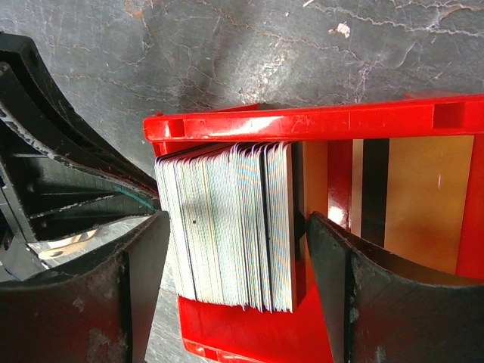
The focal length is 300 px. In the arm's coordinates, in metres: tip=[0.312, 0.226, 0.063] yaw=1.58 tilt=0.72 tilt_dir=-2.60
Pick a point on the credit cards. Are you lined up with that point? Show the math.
Credit cards: at (226, 227)
Going straight down, the gripper lands at: (236, 217)
Gap right in the image ~ -0.004 m
Gap up in the image ~ -0.004 m
Image right, in the arm's axes = (cos(yaw), sin(yaw)) = (cos(1.58), sin(1.58)) = (-0.009, 1.000)
Image up, in the arm's axes = (-sin(yaw), cos(yaw)) = (-1.000, -0.009)
Move = gap right * image right + gap up * image up = -0.004 * (-0.009, 1.000) + (-0.004) * (-1.000, -0.009) = (0.004, -0.004) m
Target = tip + move = (0.312, 0.226) + (0.004, -0.004) = (0.316, 0.222) m
Distance to move = sqrt(0.004**2 + (-0.004)**2) = 0.006 m
Lined up (within 0.02 m)? 0.006 < 0.02, so yes
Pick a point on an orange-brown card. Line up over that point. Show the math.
Orange-brown card: at (423, 197)
Going straight down, the gripper lands at: (236, 217)
Gap right in the image ~ 0.088 m
Gap up in the image ~ 0.006 m
Image right, in the arm's axes = (cos(yaw), sin(yaw)) = (cos(1.58), sin(1.58)) = (-0.009, 1.000)
Image up, in the arm's axes = (-sin(yaw), cos(yaw)) = (-1.000, -0.009)
Move = gap right * image right + gap up * image up = 0.088 * (-0.009, 1.000) + 0.006 * (-1.000, -0.009) = (-0.007, 0.088) m
Target = tip + move = (0.312, 0.226) + (-0.007, 0.088) = (0.305, 0.314) m
Distance to move = sqrt((-0.007)**2 + 0.088**2) = 0.088 m
Already lined up (within 0.02 m)? 0.088 >= 0.02, so no
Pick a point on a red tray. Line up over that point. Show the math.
Red tray: at (302, 125)
Going straight down, the gripper lands at: (236, 217)
Gap right in the image ~ 0.036 m
Gap up in the image ~ 0.050 m
Image right, in the arm's axes = (cos(yaw), sin(yaw)) = (cos(1.58), sin(1.58)) = (-0.009, 1.000)
Image up, in the arm's axes = (-sin(yaw), cos(yaw)) = (-1.000, -0.009)
Move = gap right * image right + gap up * image up = 0.036 * (-0.009, 1.000) + 0.050 * (-1.000, -0.009) = (-0.050, 0.036) m
Target = tip + move = (0.312, 0.226) + (-0.050, 0.036) = (0.262, 0.262) m
Distance to move = sqrt((-0.050)**2 + 0.036**2) = 0.062 m
Already lined up (within 0.02 m)? 0.062 >= 0.02, so no
